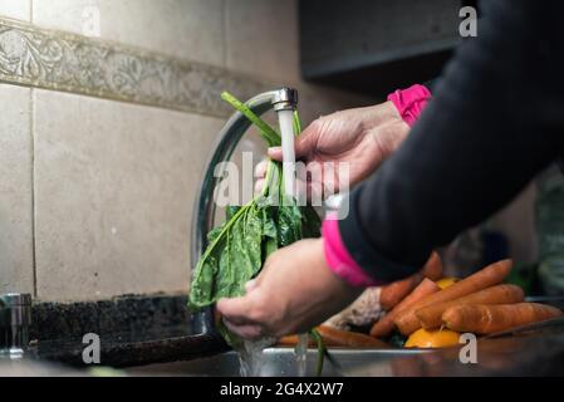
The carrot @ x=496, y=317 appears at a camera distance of 1.63 meters.
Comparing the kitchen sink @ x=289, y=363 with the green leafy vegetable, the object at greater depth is the kitchen sink.
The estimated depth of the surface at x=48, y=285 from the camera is 1.65 meters.
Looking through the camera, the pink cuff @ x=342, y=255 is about 1.15 meters away.
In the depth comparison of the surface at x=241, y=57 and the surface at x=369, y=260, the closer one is the surface at x=369, y=260.
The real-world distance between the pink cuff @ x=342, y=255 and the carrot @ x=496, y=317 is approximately 0.53 meters.
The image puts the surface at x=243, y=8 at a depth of 2.01 meters.
